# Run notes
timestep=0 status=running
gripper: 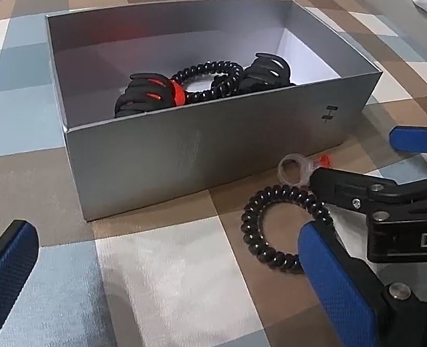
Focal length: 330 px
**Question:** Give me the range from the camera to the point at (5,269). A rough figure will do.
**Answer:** I'd say 8 cm.

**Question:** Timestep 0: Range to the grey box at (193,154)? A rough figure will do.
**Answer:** It's roughly 15 cm from the lens.

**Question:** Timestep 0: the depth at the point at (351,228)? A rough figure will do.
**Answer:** Around 18 cm.

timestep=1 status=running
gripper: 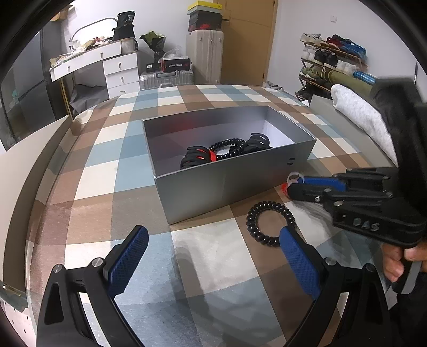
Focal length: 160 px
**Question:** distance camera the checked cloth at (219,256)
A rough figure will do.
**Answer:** Looks like 13 cm.

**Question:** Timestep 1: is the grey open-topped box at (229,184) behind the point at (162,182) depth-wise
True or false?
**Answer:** true

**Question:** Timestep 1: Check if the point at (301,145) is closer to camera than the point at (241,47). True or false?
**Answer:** true

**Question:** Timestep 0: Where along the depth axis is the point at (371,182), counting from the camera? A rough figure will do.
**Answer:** It's roughly 14 cm from the lens.

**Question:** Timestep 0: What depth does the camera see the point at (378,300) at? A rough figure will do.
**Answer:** About 7 cm.

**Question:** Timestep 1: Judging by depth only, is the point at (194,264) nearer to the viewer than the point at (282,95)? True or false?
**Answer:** true

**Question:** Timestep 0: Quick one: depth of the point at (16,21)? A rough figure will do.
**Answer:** Somewhere near 25 cm.

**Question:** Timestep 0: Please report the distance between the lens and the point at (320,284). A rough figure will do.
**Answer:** Looks like 10 cm.

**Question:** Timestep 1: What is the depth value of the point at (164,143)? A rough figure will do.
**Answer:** Approximately 19 cm.

